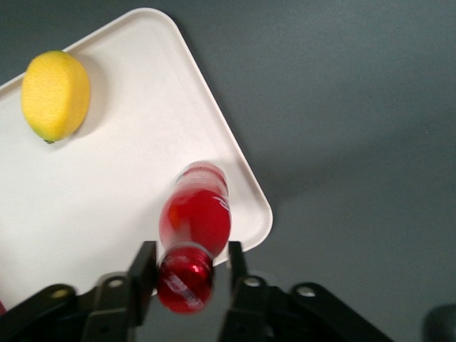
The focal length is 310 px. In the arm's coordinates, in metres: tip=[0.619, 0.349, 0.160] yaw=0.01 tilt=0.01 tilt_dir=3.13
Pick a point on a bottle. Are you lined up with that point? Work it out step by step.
Bottle: pixel (196, 215)
Going straight down, the gripper lands at: (188, 257)
Error right in the picture ≈ 0.004 m
Error up in the picture ≈ 0.014 m
Picture right, in the arm's axes = (cos(yaw), sin(yaw)) = (cos(0.01), sin(0.01)) = (1.000, 0.010)
Picture up, in the arm's axes = (-sin(yaw), cos(yaw)) = (-0.010, 1.000)
Move = error right * picture right + error up * picture up = 0.004 * (1.000, 0.010) + 0.014 * (-0.010, 1.000) = (0.004, 0.014) m
New position = tip + move = (0.619, 0.349) + (0.004, 0.014) = (0.623, 0.363) m
Length of the move = sqrt(0.004^2 + 0.014^2) = 0.015 m
Lined up (within 0.02 m)? 0.015 < 0.02, so yes
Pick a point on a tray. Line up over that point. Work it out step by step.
Tray: pixel (109, 191)
Going straight down, the gripper lands at: (188, 257)
Error right in the picture ≈ -0.095 m
Error up in the picture ≈ -0.007 m (measured parallel to the ground, though from here the point appears above the landing spot)
Picture right, in the arm's axes = (cos(yaw), sin(yaw)) = (cos(0.01), sin(0.01)) = (1.000, 0.010)
Picture up, in the arm's axes = (-sin(yaw), cos(yaw)) = (-0.010, 1.000)
Move = error right * picture right + error up * picture up = -0.095 * (1.000, 0.010) + (-0.007) * (-0.010, 1.000) = (-0.095, -0.008) m
New position = tip + move = (0.619, 0.349) + (-0.095, -0.008) = (0.524, 0.341) m
Length of the move = sqrt((-0.095)^2 + (-0.008)^2) = 0.095 m
Already lined up (within 0.02 m)? 0.095 >= 0.02, so no
